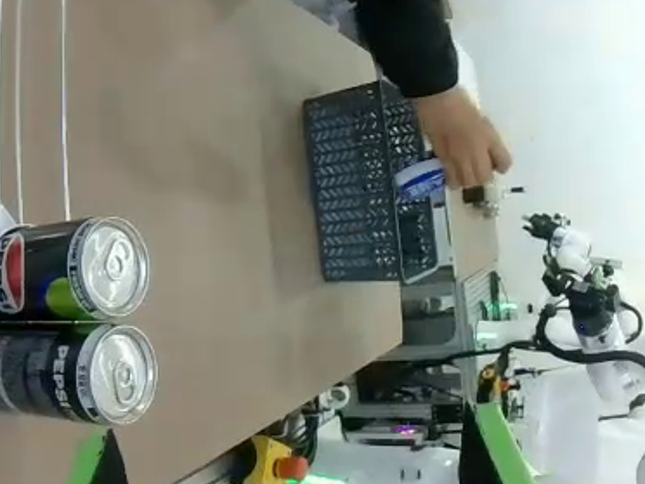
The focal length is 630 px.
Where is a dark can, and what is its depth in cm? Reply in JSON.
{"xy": [78, 373], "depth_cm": 31.0}
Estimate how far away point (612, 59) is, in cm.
408.4
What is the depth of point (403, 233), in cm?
92.8
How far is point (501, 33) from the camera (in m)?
4.496
